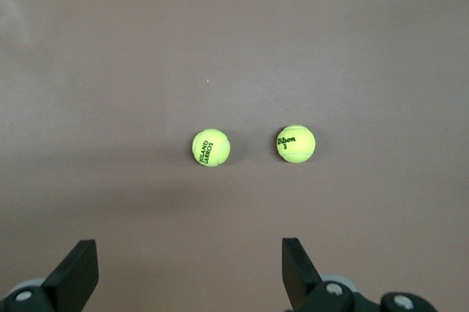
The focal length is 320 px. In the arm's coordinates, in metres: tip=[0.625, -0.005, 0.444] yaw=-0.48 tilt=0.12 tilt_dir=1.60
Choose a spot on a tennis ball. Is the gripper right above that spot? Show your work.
Tennis ball: pixel (211, 146)
Spot straight below the gripper: (215, 161)
Error right in the picture: about -0.005 m
Error up in the picture: about 0.025 m
Picture right, in the arm's axes = (cos(yaw), sin(yaw)) = (cos(-0.48), sin(-0.48)) = (0.887, -0.462)
Picture up, in the arm's axes = (-sin(yaw), cos(yaw)) = (0.462, 0.887)
Move = error right * picture right + error up * picture up = -0.005 * (0.887, -0.462) + 0.025 * (0.462, 0.887) = (0.007, 0.024) m
Target = tip + move = (0.625, -0.005) + (0.007, 0.024) = (0.632, 0.019) m
Length of the move = sqrt(0.007^2 + 0.024^2) = 0.025 m
Lined up (within 0.02 m)? 0.025 >= 0.02, so no
